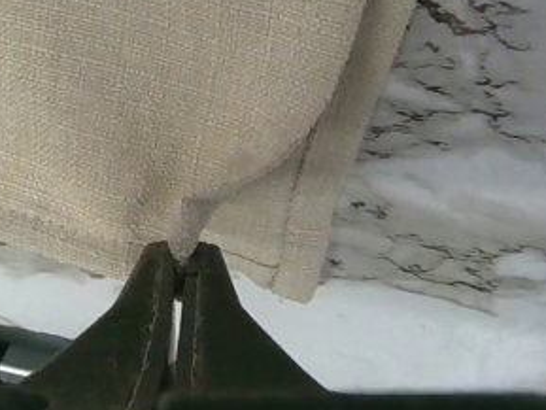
**Question:** what is distance of the point at (182, 27) to the camera
Use a full sentence.
**Answer:** Along the camera's viewing axis, the point at (182, 27) is 14.3 centimetres out.

**Question:** How far away from the viewer does the point at (16, 367) sit? Use a full sentence.
**Answer:** From the lens, the point at (16, 367) is about 24.9 centimetres away.

**Question:** I want to know how far the point at (350, 48) is from the camera. Use a full sentence.
**Answer:** The depth of the point at (350, 48) is 14.1 centimetres.

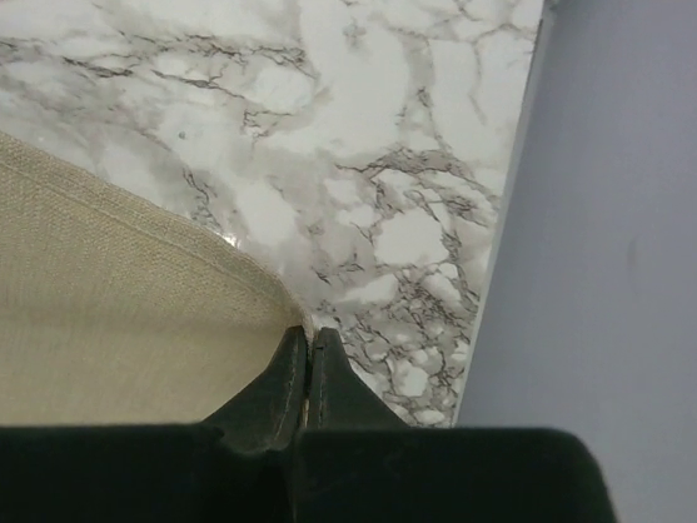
**Question:** what is distance of the point at (678, 142) to the camera
Use a full sentence.
**Answer:** Along the camera's viewing axis, the point at (678, 142) is 31.2 centimetres out.

**Question:** How far away from the viewer does the point at (254, 26) sit? Use a full sentence.
**Answer:** From the lens, the point at (254, 26) is about 27.3 centimetres away.

**Question:** I want to know how far the point at (658, 477) is from the camera. Use a full sentence.
**Answer:** The depth of the point at (658, 477) is 27.4 centimetres.

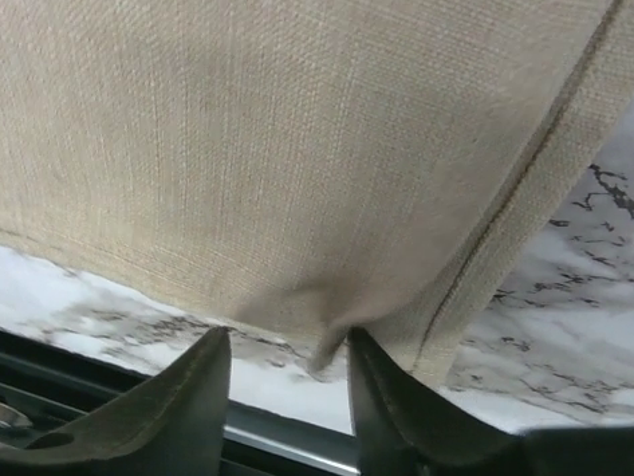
**Question:** what is distance of the point at (58, 264) to the camera
Use a full sentence.
**Answer:** Along the camera's viewing axis, the point at (58, 264) is 18.1 centimetres out.

**Question:** How far away from the viewer does the point at (106, 357) sit? Use a full sentence.
**Answer:** From the lens, the point at (106, 357) is about 21.8 centimetres away.

**Question:** I want to know how far the point at (396, 205) is from the camera. Use a full sentence.
**Answer:** The depth of the point at (396, 205) is 12.4 centimetres.

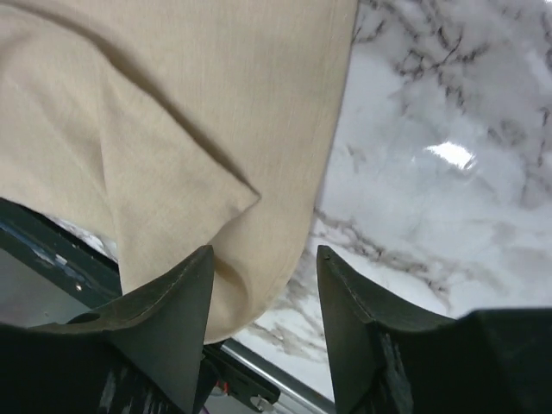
**Question:** what is distance of the point at (385, 206) to the camera
Use a full sentence.
**Answer:** Along the camera's viewing axis, the point at (385, 206) is 20.0 centimetres out.

**Question:** How far away from the viewer does the point at (285, 90) sit? Use a full sentence.
**Answer:** From the lens, the point at (285, 90) is about 18.5 centimetres away.

**Question:** I want to know how far the point at (342, 316) is from the camera. Use a full sentence.
**Answer:** The depth of the point at (342, 316) is 9.2 centimetres.

